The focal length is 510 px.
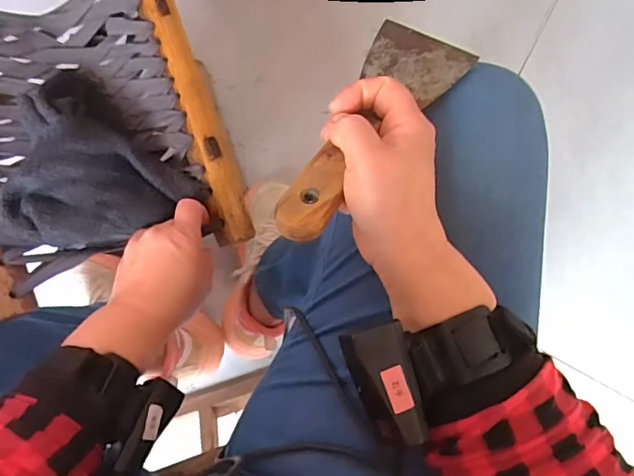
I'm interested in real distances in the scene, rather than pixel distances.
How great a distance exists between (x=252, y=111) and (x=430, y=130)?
1.826ft

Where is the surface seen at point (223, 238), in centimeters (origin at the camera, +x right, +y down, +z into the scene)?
(-8.3, 0.0, 45.8)

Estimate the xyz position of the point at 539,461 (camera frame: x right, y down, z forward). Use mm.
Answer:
(115, 115, 263)

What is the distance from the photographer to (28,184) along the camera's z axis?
1.400ft

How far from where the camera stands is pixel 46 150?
42.7cm

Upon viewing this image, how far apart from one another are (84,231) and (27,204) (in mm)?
49

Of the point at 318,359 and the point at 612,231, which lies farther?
the point at 612,231

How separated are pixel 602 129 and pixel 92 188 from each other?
2.577ft

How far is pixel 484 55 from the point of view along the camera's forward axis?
837mm

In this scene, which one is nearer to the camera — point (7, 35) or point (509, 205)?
point (509, 205)

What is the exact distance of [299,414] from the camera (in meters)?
0.361

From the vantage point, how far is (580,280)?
0.865 m

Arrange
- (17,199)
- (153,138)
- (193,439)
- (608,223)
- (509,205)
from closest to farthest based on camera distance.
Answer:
(509,205) → (17,199) → (153,138) → (193,439) → (608,223)

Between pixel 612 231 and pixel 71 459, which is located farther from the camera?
pixel 612 231

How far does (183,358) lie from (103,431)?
0.315 metres

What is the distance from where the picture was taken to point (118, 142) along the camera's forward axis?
0.448 meters

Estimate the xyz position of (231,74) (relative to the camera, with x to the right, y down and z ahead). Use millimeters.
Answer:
(-141, -268, 841)

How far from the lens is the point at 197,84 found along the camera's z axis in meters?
0.466

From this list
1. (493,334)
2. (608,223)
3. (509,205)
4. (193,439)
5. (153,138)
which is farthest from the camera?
(608,223)

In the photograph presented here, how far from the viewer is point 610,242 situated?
0.854m

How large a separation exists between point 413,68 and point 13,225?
34.0 centimetres

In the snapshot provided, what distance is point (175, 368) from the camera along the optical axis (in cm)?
62.7

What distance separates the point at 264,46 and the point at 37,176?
1.713 ft
